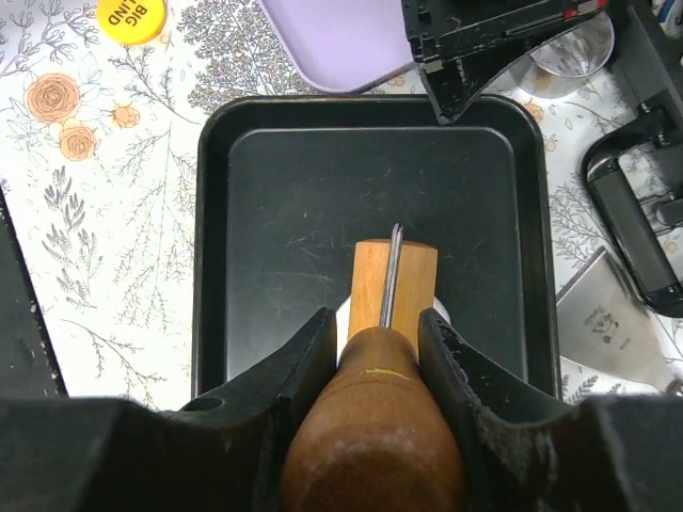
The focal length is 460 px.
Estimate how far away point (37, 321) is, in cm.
32.0
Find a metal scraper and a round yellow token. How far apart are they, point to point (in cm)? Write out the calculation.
Metal scraper: pixel (606, 333), depth: about 33.0 cm
Round yellow token: pixel (134, 24), depth: about 34.7 cm
Difference across the image: about 41.9 cm
Depth difference = 34.7 - 33.0 = 1.7 cm
Distance = sqrt(difference across the image^2 + depth difference^2) = sqrt(41.9^2 + 1.7^2) = 41.9 cm
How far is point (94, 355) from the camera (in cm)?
31.9
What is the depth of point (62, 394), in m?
0.31
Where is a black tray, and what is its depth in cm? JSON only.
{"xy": [323, 170], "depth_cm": 34.1}
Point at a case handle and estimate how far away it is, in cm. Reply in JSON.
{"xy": [679, 303], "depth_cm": 31.2}
